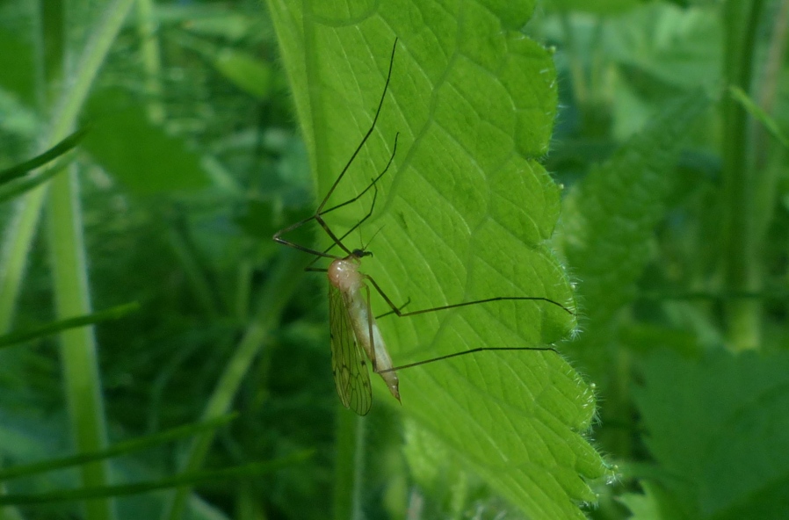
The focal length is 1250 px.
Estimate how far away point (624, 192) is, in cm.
8.5
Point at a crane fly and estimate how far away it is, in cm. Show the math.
Location: (355, 298)
Endpoints: (365, 414), (394, 42)
Size in the image = sqrt((394 - 365)^2 + (414 - 42)^2) = 373 px
Actual size: about 2.6 cm
Depth = focal length * actual size / size in the image = 1250 * 2.6 / 373 = 8.7 cm
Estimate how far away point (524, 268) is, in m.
0.063
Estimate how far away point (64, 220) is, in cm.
9.2
